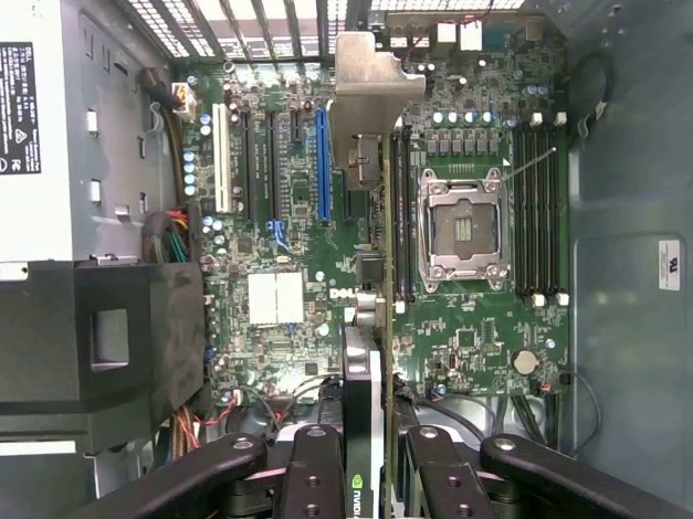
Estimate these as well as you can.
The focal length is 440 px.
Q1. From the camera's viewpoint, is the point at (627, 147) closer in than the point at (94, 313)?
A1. No.

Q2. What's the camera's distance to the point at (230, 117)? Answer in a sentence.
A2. The point at (230, 117) has a depth from the camera of 355 millimeters.

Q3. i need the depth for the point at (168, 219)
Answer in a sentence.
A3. From the lens, the point at (168, 219) is about 310 millimeters away.

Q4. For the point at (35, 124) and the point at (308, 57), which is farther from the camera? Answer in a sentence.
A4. Depth comparison of the point at (35, 124) and the point at (308, 57): the farther is the point at (308, 57).

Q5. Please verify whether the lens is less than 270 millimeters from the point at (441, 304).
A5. No.

